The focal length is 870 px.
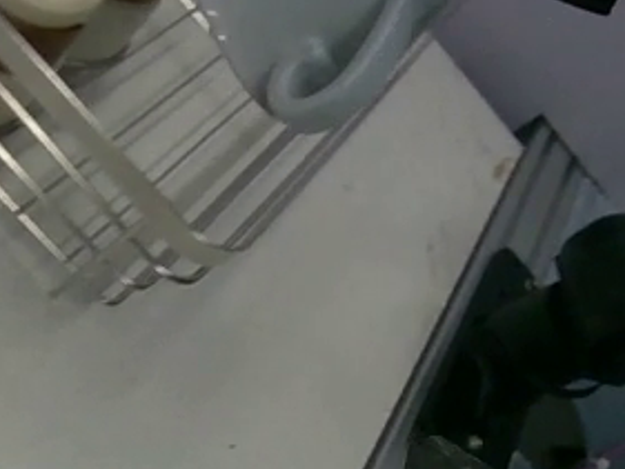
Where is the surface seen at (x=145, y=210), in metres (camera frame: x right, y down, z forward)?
(-0.062, -0.009, 0.317)

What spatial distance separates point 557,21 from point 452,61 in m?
0.094

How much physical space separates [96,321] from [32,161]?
0.284 ft

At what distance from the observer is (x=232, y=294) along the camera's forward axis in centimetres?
47.6

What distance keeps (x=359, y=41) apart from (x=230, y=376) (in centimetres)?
21.2

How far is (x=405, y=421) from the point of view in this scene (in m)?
0.524

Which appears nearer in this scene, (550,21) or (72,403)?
(72,403)

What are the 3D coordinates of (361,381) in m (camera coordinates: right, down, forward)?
(0.028, 0.087, 0.515)

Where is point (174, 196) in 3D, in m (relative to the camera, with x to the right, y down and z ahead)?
(-0.076, -0.020, 0.476)

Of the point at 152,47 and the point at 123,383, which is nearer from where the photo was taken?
the point at 123,383

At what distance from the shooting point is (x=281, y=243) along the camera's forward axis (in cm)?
52.2

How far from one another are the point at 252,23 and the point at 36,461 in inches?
7.84

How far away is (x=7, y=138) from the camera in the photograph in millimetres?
418

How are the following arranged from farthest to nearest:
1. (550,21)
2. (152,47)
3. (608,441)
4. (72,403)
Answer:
(550,21) → (608,441) → (152,47) → (72,403)

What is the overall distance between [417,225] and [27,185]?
0.301 meters

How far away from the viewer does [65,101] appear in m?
0.306

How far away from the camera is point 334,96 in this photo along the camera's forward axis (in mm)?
291

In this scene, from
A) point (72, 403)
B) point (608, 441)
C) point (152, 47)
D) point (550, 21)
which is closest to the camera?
point (72, 403)

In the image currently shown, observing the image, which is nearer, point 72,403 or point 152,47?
point 72,403

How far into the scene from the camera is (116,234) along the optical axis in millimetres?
440

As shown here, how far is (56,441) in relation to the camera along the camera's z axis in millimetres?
362

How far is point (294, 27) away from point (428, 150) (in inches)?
15.69

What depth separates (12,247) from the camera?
392mm
